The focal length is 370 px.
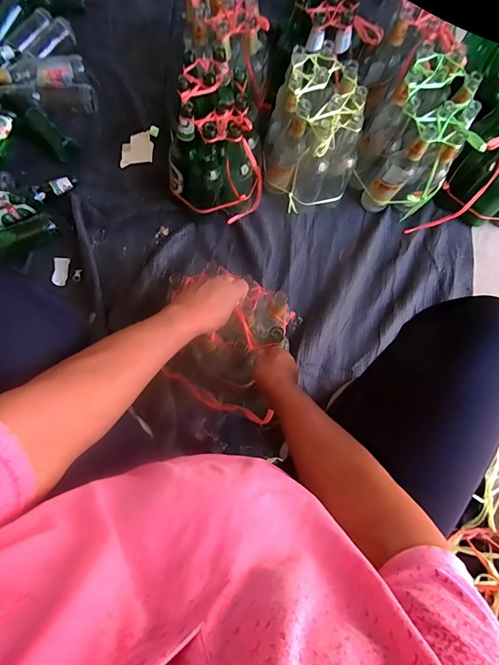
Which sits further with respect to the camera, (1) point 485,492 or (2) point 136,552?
(1) point 485,492

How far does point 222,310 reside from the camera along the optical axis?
568 millimetres

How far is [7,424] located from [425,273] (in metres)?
0.910

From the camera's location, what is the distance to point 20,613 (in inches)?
7.69

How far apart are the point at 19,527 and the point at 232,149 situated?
74.0 cm

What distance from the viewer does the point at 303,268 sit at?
3.079 feet

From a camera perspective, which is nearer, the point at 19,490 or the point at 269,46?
the point at 19,490

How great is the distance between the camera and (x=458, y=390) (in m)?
0.436

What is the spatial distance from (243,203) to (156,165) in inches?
10.86

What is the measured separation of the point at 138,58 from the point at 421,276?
102.9 centimetres

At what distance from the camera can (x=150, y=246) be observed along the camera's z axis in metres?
0.931

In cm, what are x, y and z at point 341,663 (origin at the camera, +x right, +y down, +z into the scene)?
(4.6, 16.5, 18.4)

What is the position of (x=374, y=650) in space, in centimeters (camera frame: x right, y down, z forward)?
(6.9, 17.4, 20.3)

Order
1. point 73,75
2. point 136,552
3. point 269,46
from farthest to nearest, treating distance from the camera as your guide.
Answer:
1. point 73,75
2. point 269,46
3. point 136,552

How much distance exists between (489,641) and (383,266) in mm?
810

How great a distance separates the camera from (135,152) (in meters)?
1.002

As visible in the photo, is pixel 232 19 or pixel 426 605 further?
pixel 232 19

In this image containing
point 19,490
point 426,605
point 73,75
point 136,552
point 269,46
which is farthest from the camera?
point 73,75

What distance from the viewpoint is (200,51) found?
0.855 m

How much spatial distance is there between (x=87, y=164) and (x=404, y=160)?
31.30 inches

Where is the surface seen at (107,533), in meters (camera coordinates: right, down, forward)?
(-0.104, 0.148, 0.273)

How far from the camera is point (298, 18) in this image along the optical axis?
87.5 centimetres

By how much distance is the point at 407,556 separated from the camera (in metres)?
0.287
